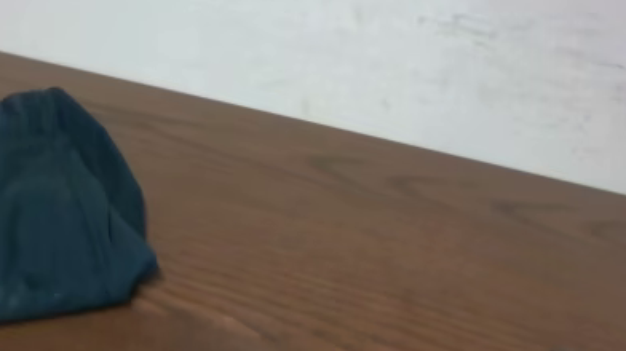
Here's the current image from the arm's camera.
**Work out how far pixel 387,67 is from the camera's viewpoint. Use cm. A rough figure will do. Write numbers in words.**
Fifty-eight centimetres.

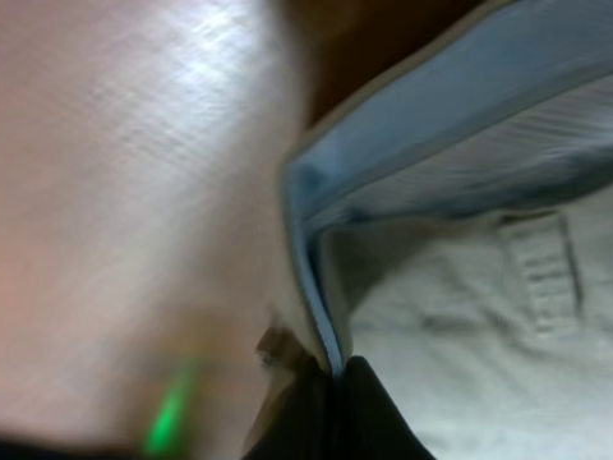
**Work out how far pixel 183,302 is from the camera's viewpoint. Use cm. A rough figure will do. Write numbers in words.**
Thirteen centimetres.

